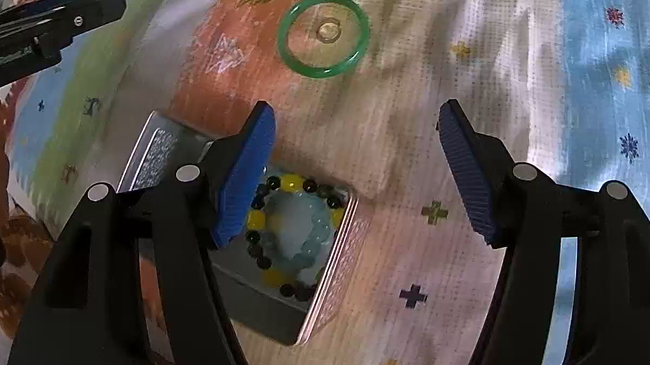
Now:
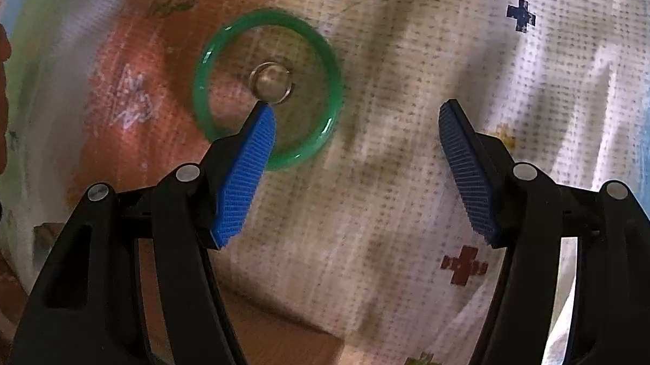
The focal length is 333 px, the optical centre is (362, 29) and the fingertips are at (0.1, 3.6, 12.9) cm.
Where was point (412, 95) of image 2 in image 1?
[408, 30]
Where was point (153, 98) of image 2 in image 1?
[244, 51]
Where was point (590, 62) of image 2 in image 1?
[513, 8]
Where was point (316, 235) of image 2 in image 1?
[355, 113]
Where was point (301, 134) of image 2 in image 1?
[344, 58]
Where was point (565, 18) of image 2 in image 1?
out of view
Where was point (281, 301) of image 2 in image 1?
[329, 171]
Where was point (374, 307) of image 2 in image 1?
[395, 165]
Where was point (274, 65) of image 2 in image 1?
[328, 23]
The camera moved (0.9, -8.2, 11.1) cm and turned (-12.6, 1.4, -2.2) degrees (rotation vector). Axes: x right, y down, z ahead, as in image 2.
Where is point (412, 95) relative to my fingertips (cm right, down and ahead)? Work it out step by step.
Match in image 1: (408, 30)
Lens distortion: small
Corrected for the turn = (408, 30) rotated by (12.6, -1.4, 2.2) degrees = (402, -43)
Parallax in y = -43 - 95 = -138 px
Pixels from centre = -43 - 29 = -72 px
Depth = (focal length * move down - pixels from centre * move ahead) / parallax = (333 * (-8.2) - (-72) * 11.1) / (-138) = (-2730.6 - (-799.2)) / (-138) = -1931.4 / (-138) = 14.0 cm
Right of the camera = (x - centre x) * depth / focal length = (412 - 362) * 14.0 / 333 = 2.1 cm
Down from the camera = (y - centre y) * depth / focal length = (95 - 29) * 14.0 / 333 = 2.8 cm
From the fingertips = (right, down, depth) - fingertips = (2.1, 2.8, 14.0) - (0.1, 3.6, 12.9) = (2.0, -0.8, 1.1) cm
If I closed now, would that point be between the fingertips? maybe
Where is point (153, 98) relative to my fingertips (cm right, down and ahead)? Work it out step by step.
Match in image 1: (244, 51)
Lens distortion: too large to triangulate
Estimated depth ≈ 15.4 cm
Right of the camera ≈ -11.5 cm
Down from the camera ≈ 3.8 cm
From the fingertips = (right, down, depth) - fingertips = (-11.5, 3.8, 15.4) - (0.1, 3.6, 12.9) = (-11.6, 0.2, 2.5) cm
If I closed now, would that point be between the fingertips? no
